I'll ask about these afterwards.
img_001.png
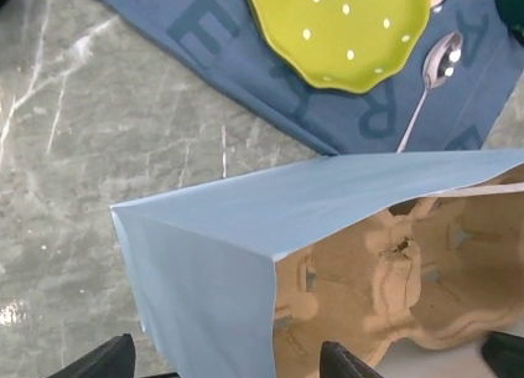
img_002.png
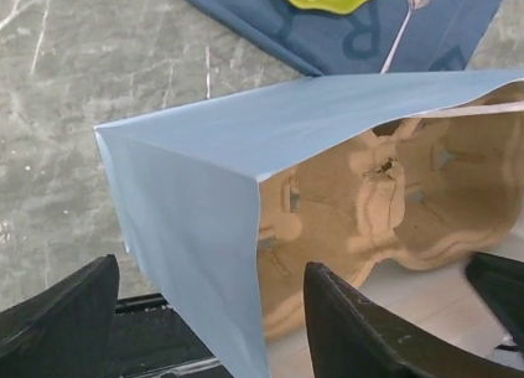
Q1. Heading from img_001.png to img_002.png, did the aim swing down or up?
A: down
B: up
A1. A

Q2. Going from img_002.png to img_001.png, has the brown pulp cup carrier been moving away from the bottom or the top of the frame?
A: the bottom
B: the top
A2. B

